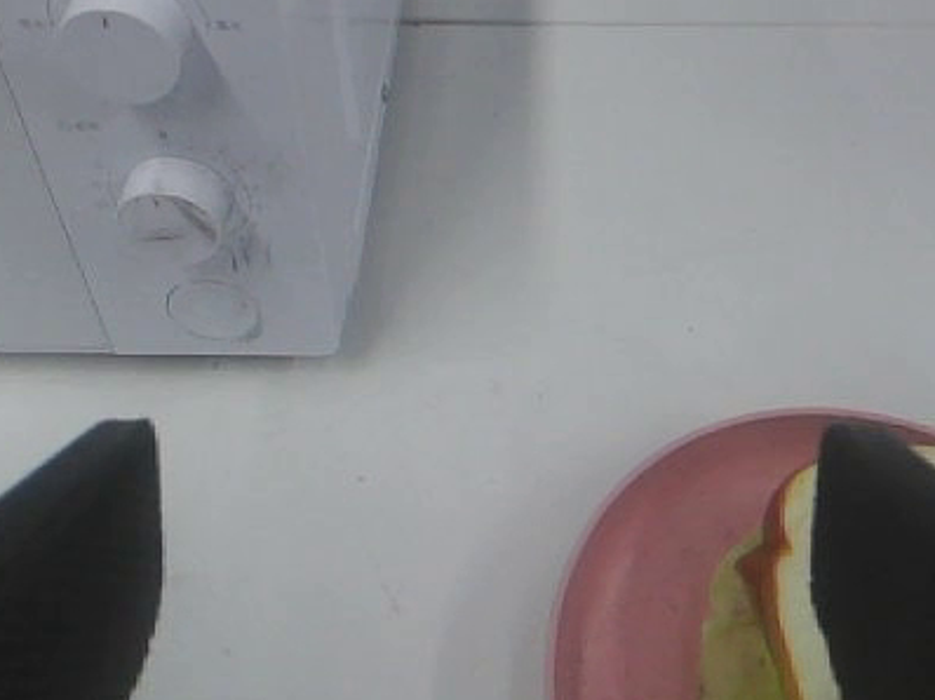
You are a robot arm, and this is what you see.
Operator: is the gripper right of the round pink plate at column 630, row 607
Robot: No
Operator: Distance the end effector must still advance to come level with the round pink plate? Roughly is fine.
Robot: ~0.23 metres
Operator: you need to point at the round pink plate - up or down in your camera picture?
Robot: Down
